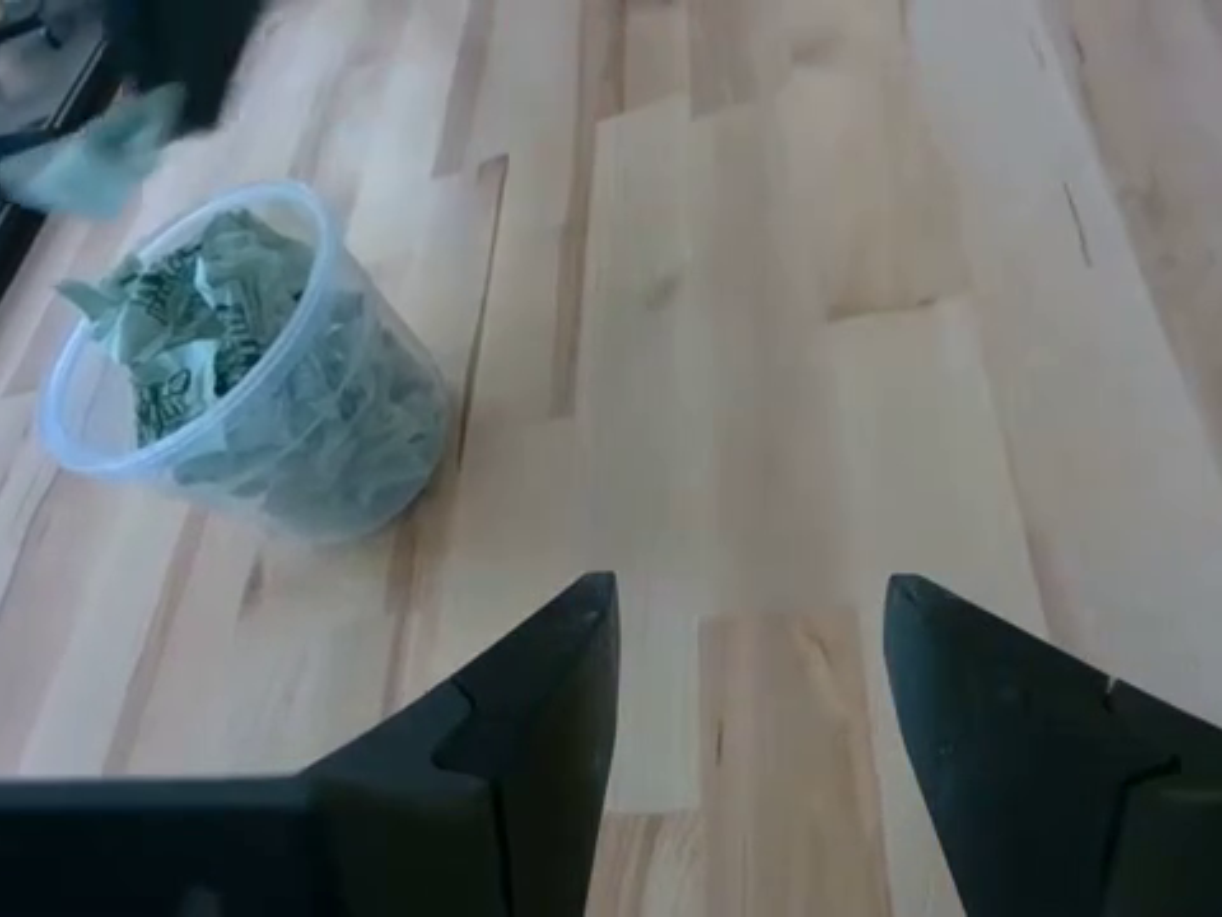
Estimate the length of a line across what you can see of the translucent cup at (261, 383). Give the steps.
Physical size ≈ 8.8 cm
Edge pixels: (123, 481), (382, 300)
Size in the image = √((382 - 123)² + (481 - 300)²) = 316 px
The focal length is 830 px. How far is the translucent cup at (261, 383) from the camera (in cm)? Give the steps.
Distance = focal length · physical size / size in the image = 830 · 8.8 / 316 = 23.1 cm
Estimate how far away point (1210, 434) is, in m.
0.200
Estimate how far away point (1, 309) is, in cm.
48.6
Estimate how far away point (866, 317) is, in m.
0.255
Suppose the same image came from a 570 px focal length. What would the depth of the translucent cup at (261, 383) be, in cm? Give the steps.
Distance = focal length · physical size / size in the image = 570 · 8.8 / 316 = 15.9 cm
